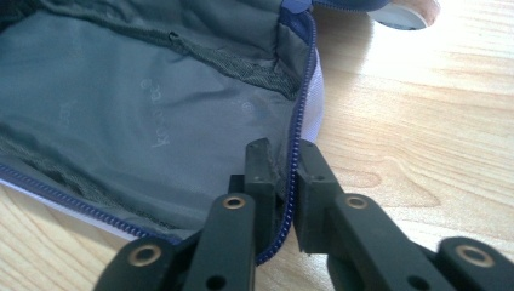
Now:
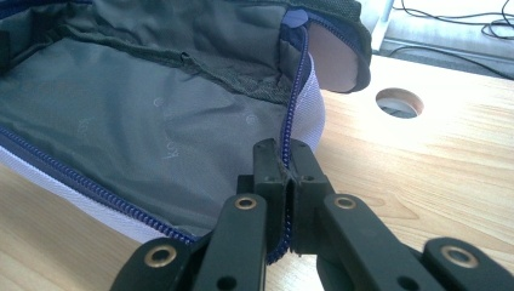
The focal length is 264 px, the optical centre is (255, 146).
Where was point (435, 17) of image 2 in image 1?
out of view
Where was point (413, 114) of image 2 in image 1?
[423, 25]
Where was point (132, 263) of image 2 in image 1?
on the gripper
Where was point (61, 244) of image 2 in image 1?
out of view
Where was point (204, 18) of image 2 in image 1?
out of view
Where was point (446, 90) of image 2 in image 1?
out of view
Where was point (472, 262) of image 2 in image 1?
on the gripper
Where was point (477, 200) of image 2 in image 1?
out of view
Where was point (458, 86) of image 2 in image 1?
out of view
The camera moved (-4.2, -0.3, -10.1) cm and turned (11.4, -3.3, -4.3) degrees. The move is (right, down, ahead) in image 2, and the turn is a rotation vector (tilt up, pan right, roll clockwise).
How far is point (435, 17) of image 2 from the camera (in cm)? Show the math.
Match in image 1: out of view, so can't triangulate
Depth ≈ 153.9 cm
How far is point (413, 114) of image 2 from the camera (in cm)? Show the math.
Match in image 1: (423, 25)
Lens distortion: small
Without the rotation = (423, 25) rotated by (-11.4, 3.3, 4.3) degrees = (440, 93)
Parallax in x = 440 - 413 = 27 px
Pixels from centre = 440 - 255 = 185 px
Depth = (focal length * move right - pixels from centre * move ahead) / parallax = (264 * (-4.2) - 185 * (-10.1)) / 27 = (-1108.8 - (-1868.5)) / 27 = 759.7 / 27 = 28.1 cm
